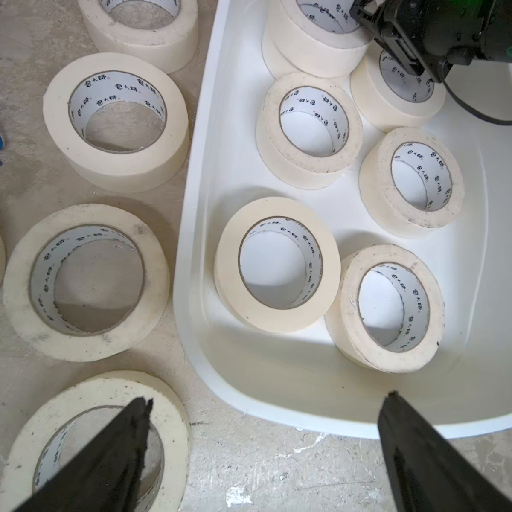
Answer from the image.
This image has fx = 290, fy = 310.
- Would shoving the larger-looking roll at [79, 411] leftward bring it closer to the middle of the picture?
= no
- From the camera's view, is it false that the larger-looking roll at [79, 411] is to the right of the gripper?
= yes
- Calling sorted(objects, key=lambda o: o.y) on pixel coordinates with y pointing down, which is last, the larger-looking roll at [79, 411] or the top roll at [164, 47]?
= the larger-looking roll
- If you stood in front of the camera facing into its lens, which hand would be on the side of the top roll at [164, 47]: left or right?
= right
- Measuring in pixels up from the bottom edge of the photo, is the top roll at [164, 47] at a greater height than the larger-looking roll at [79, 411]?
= yes
